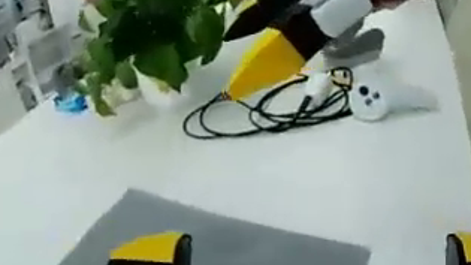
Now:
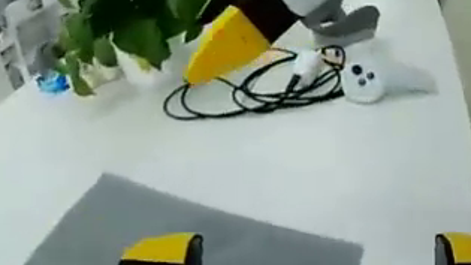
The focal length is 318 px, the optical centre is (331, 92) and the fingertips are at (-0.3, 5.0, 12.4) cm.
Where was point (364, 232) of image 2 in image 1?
[370, 237]
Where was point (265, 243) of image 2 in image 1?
[278, 247]
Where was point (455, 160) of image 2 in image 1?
[453, 172]
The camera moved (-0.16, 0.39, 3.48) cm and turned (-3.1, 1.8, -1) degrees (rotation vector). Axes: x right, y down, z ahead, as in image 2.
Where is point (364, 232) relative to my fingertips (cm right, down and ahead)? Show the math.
Same point in image 1: (370, 237)
Lens distortion: too large to triangulate
Depth ≈ 26.0 cm
Right of the camera ≈ 2.9 cm
Down from the camera ≈ 12.3 cm
From the fingertips = (right, down, depth) − fingertips = (2.9, 12.3, 26.0) − (-0.3, 5.0, 12.4) = (3.2, 7.3, 13.6) cm
Is that point where the fingertips would close? no
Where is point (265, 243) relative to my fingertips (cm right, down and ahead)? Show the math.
Same point in image 1: (278, 247)
Lens distortion: too large to triangulate
Depth ≈ 25.5 cm
Right of the camera ≈ -5.9 cm
Down from the camera ≈ 13.3 cm
From the fingertips = (right, down, depth) − fingertips = (-5.9, 13.3, 25.5) − (-0.3, 5.0, 12.4) = (-5.6, 8.3, 13.1) cm
Is that point where the fingertips would close? no
